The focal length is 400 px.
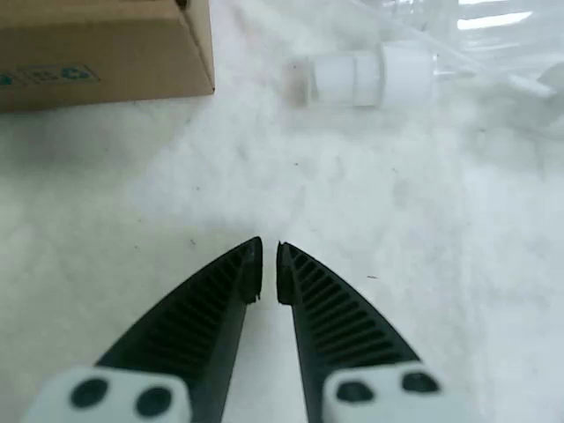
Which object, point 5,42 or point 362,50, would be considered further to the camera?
point 362,50

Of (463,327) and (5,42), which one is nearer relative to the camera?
(5,42)

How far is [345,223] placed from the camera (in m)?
0.18

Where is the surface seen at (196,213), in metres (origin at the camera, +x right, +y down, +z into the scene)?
(-0.041, 0.001, 0.175)

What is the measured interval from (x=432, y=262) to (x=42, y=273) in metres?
0.17

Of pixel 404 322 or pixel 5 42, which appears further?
pixel 404 322

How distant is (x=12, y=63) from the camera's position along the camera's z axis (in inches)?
4.96

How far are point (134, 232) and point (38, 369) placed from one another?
6.8 centimetres

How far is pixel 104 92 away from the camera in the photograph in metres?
0.16

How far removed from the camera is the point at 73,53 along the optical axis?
0.411 ft

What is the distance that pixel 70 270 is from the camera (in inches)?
6.64

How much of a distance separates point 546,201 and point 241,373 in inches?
6.35

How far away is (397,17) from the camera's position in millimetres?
185

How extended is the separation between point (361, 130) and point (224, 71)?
6.9 cm

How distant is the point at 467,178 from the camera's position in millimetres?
187

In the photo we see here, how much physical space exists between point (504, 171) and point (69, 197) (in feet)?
0.65

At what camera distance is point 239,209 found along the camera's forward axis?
177mm

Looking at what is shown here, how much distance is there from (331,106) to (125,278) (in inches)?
4.69

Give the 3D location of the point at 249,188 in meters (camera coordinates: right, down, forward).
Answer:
(-0.018, -0.011, 0.178)

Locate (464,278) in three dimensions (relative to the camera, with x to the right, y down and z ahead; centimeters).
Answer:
(8.0, 3.1, 18.2)

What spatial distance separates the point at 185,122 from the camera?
17.9cm
